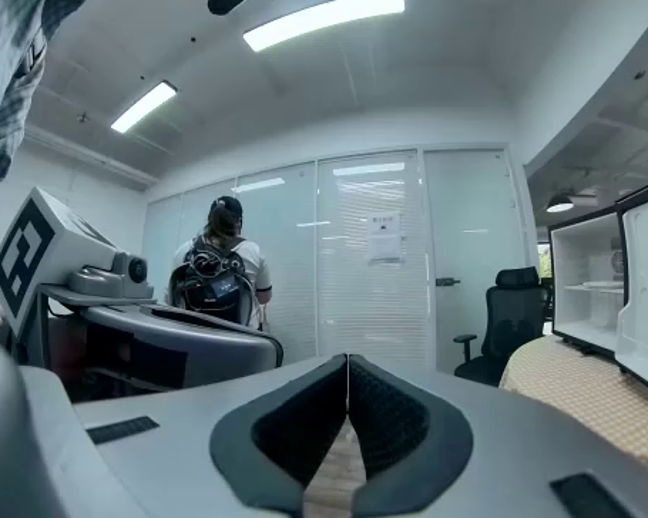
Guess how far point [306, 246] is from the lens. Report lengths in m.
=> About 2.191 m.
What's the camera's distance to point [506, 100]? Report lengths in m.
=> About 1.578 m.
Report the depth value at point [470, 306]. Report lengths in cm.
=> About 165.6 cm.
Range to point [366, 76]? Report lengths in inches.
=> About 84.4 in.
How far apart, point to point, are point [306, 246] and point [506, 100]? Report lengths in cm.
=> About 286.4 cm.
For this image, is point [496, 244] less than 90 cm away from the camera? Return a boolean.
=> False
